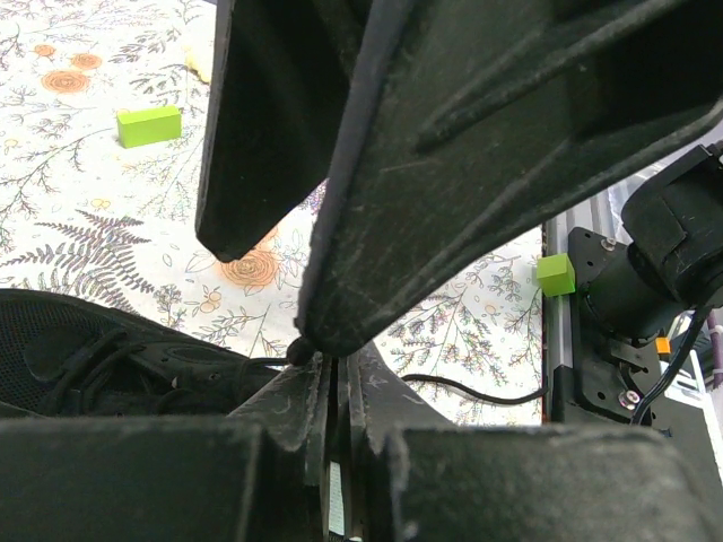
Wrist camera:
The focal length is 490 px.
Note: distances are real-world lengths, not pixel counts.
est. distance the spot at pixel [486, 92] to the spot at pixel [595, 317] ... 37 centimetres
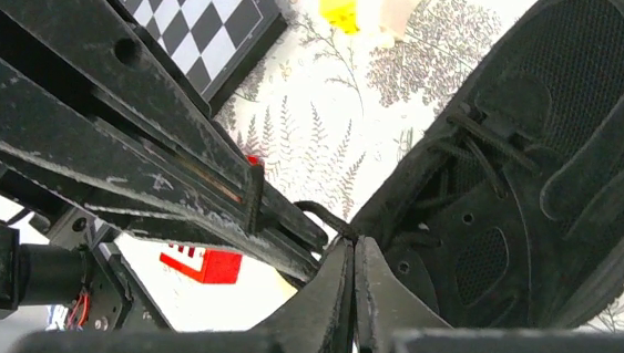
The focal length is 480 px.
est. distance the spot at pixel [392, 228] to the spot at pixel [464, 162] ... 4 centimetres
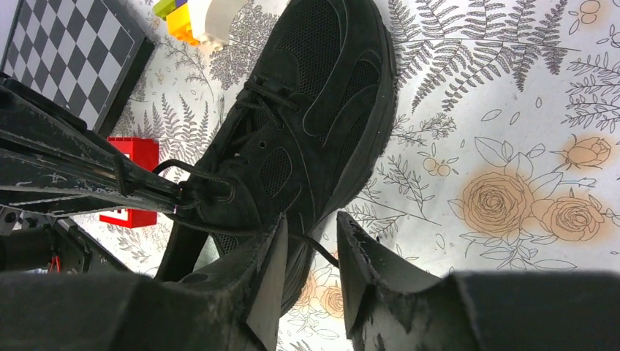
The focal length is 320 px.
est. distance the spot at pixel [420, 19] to the spot at pixel [262, 319] ... 23 centimetres
